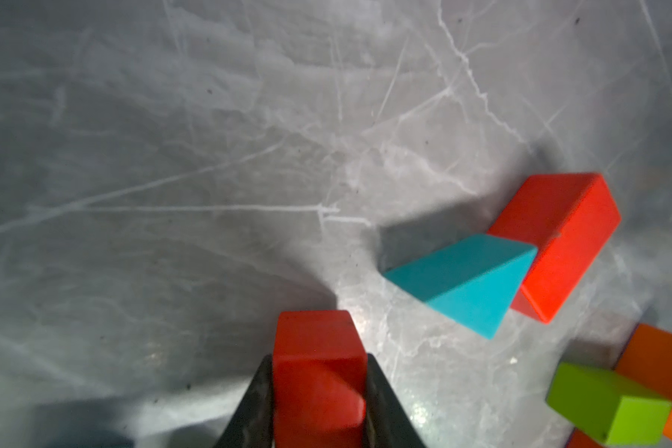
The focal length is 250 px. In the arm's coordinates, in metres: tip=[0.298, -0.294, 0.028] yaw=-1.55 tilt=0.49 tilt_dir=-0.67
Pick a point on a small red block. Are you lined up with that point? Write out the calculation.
Small red block: at (313, 332)
Spot straight below the gripper: (326, 366)
Offset right in the image ≈ -0.007 m
Offset up in the image ≈ 0.017 m
Image right, in the arm's axes = (cos(yaw), sin(yaw)) = (cos(-1.55), sin(-1.55)) = (0.021, -1.000)
Image up, in the arm's axes = (-sin(yaw), cos(yaw)) = (1.000, 0.021)
Move = offset right * image right + offset up * image up = -0.007 * (0.021, -1.000) + 0.017 * (1.000, 0.021) = (0.017, 0.007) m
New position = tip + move = (0.298, -0.294) + (0.017, 0.007) = (0.315, -0.287) m
Length of the move = sqrt(0.017^2 + 0.007^2) = 0.018 m
Lined up (within 0.02 m)? 0.018 < 0.02, so yes
